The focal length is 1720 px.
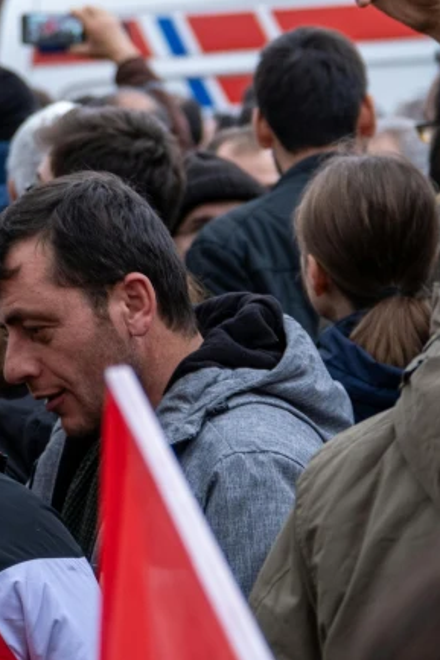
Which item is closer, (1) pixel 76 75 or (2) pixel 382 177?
(2) pixel 382 177

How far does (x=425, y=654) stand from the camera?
3.91ft

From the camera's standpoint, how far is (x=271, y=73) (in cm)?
495

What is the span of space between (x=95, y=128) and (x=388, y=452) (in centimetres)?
232

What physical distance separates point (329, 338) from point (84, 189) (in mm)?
697

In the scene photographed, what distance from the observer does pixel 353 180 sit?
3.57 metres

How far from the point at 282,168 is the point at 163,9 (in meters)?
7.88

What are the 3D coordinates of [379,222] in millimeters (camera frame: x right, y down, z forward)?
(335, -225, 3608)

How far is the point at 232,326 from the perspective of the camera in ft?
10.2

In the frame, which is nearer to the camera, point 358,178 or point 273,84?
point 358,178

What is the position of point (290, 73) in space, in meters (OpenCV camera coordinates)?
(0.20, -0.73, 4.91)

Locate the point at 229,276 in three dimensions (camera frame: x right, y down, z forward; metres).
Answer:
(0.02, -0.15, 4.64)

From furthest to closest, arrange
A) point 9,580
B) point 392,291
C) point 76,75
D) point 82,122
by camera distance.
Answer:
1. point 76,75
2. point 82,122
3. point 392,291
4. point 9,580

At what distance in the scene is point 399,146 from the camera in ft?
21.0

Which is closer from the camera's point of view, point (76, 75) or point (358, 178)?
point (358, 178)

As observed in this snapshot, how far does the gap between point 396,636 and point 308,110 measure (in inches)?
149

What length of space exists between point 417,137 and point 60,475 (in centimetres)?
364

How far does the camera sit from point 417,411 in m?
2.00

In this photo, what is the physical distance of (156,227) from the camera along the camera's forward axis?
10.3 ft

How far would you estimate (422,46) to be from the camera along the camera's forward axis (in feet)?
40.4

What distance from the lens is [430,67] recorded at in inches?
493

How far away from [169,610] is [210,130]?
9.83m

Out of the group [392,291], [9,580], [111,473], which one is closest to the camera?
[111,473]
